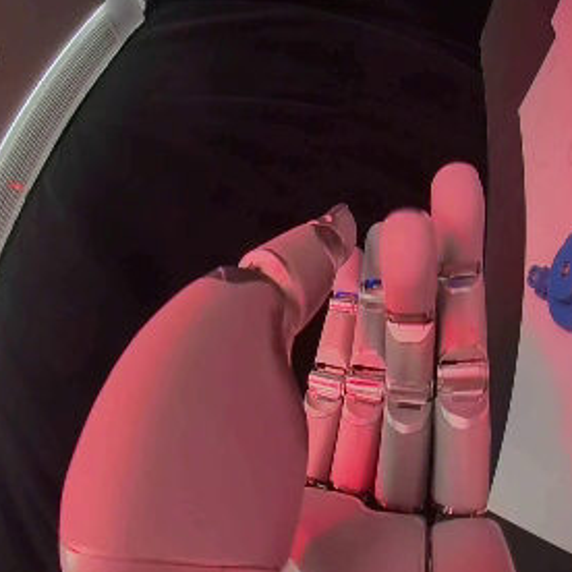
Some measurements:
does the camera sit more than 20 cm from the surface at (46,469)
Yep

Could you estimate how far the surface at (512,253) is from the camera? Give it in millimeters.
251 mm

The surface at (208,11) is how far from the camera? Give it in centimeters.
107.1 cm

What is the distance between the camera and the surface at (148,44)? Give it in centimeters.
109.4 cm

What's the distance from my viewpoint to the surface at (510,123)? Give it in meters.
0.293 m

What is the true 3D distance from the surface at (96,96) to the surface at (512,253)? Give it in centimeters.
152.6 cm

